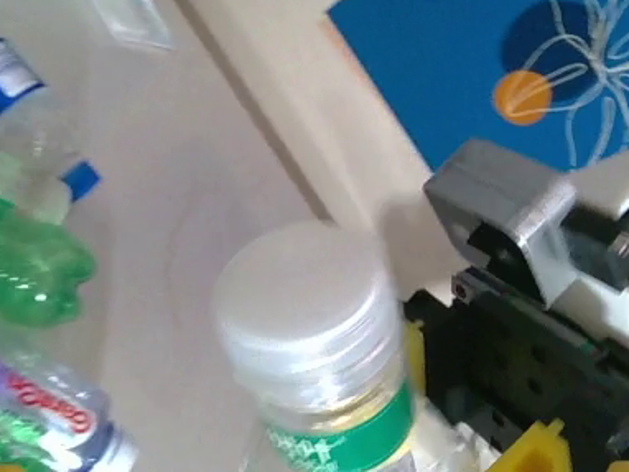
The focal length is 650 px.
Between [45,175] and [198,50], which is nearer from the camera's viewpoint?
[45,175]

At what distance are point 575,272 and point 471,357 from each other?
0.072 meters

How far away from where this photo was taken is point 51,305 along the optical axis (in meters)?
0.364

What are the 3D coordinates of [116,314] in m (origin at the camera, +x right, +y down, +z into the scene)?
(-0.139, 0.056, 0.451)

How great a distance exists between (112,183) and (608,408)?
0.429m

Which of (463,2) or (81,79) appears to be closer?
(81,79)

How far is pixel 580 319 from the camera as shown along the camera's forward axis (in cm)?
22.0

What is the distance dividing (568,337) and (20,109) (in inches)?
14.30

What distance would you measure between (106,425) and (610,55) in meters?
0.627

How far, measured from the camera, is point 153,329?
47.1 centimetres

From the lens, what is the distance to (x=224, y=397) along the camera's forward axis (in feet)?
1.606

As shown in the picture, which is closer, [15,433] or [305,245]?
[305,245]

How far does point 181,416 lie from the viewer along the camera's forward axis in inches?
17.54

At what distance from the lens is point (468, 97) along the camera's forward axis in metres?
0.763

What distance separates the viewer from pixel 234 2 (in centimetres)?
86.5

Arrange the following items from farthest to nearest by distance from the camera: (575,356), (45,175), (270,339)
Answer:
(45,175) → (575,356) → (270,339)

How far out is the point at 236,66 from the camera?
88.0cm

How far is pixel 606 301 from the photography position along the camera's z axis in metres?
0.204

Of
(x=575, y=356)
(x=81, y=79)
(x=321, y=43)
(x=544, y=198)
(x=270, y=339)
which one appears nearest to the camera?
(x=270, y=339)

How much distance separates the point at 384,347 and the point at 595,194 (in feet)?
0.259

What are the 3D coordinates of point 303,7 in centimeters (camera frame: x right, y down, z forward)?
(-1.4, -28.9, 82.7)

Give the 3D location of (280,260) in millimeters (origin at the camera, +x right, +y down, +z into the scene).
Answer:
(-8, 6, 146)

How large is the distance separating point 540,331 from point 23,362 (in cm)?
24.4
